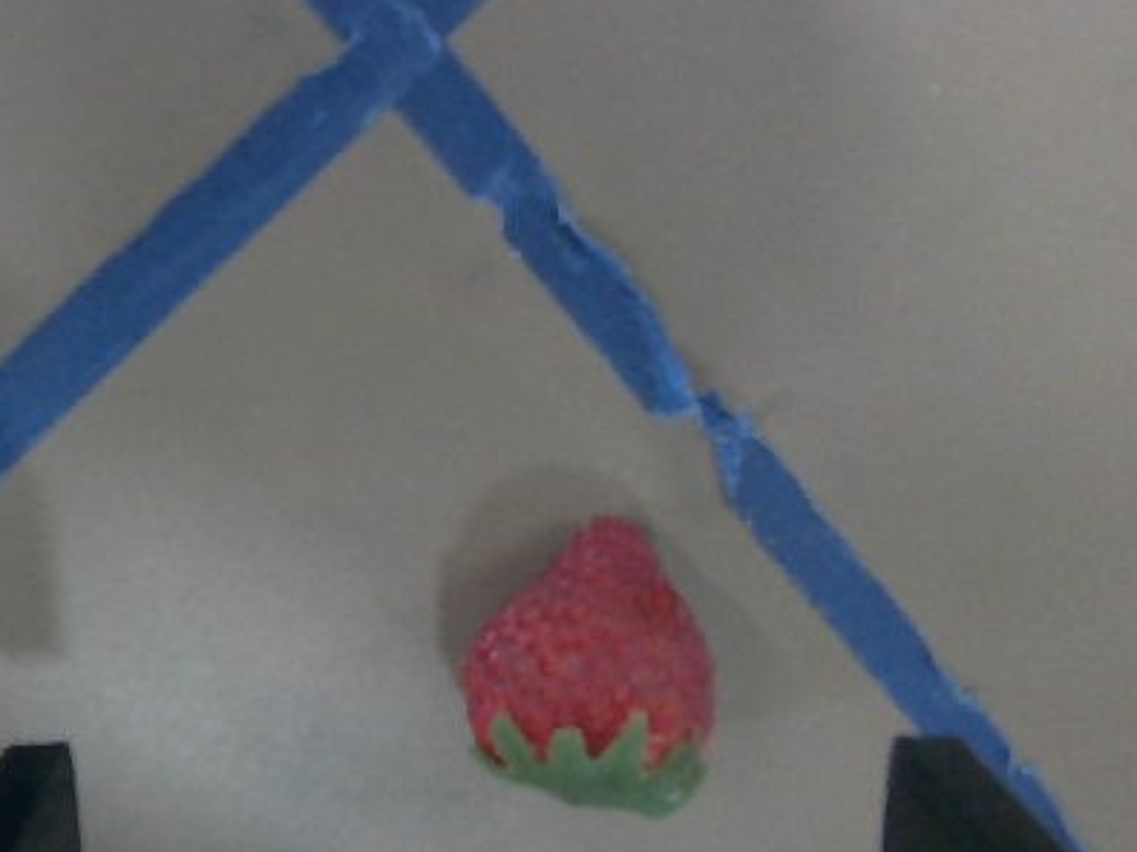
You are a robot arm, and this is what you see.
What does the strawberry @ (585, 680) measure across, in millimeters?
31 mm.
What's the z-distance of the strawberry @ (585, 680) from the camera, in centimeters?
16.1 cm.
